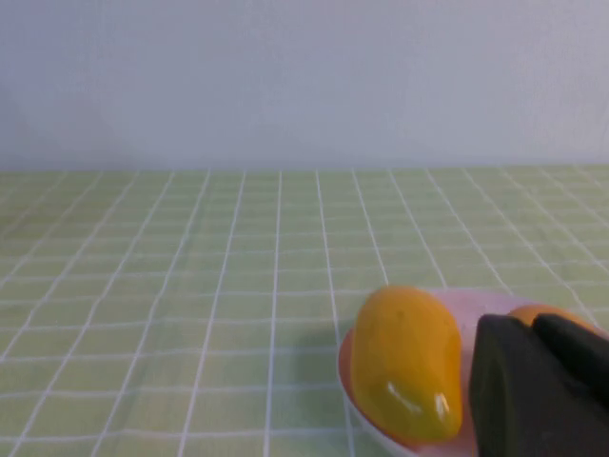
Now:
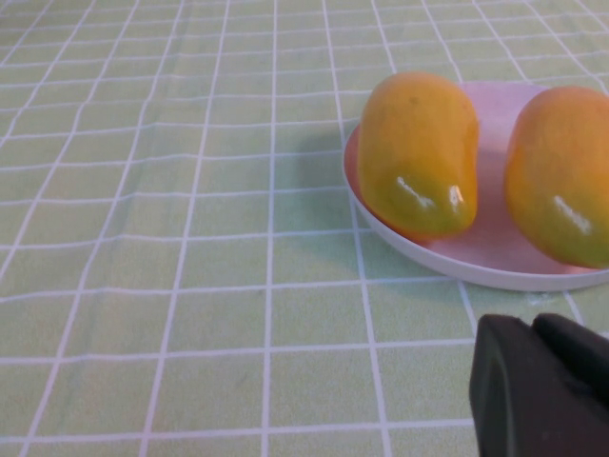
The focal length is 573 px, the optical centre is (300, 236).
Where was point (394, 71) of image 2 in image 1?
[384, 274]
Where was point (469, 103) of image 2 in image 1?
[450, 313]
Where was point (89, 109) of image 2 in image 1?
[104, 303]
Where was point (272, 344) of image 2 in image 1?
out of view
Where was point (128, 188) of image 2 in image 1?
[134, 382]
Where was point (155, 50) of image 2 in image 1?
[169, 248]
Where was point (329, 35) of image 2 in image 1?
[326, 238]
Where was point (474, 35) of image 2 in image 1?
[455, 243]
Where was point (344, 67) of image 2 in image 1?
[339, 268]
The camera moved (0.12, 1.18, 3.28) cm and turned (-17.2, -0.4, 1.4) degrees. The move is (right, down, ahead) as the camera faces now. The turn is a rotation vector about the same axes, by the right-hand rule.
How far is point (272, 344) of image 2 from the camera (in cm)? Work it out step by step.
Same point in image 1: out of view, so can't triangulate
Depth ≈ 26.4 cm
